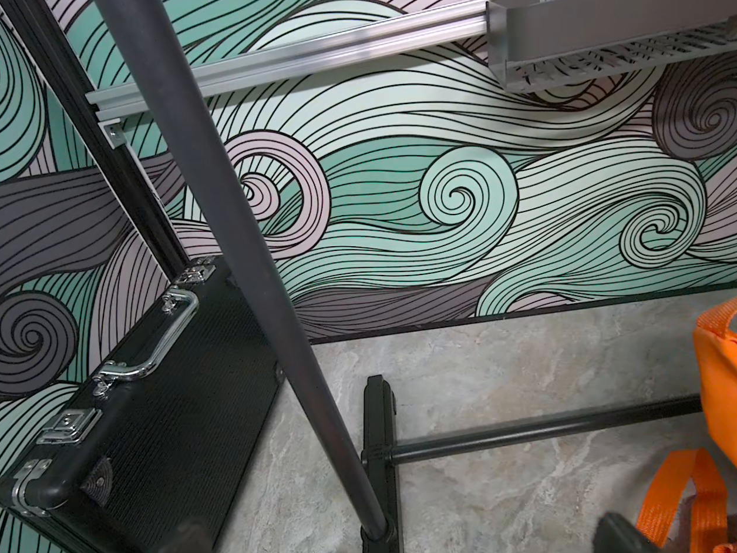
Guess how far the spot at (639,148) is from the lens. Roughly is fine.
0.50 metres.
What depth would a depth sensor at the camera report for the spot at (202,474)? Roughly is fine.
0.41 metres.
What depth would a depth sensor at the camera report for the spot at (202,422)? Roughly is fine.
0.42 metres.
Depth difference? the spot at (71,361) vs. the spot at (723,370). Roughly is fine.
0.20 metres.
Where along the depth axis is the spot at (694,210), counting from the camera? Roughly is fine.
0.53 metres.
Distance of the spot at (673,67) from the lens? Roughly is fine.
0.45 metres.
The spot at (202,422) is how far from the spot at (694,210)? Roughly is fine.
0.68 metres.
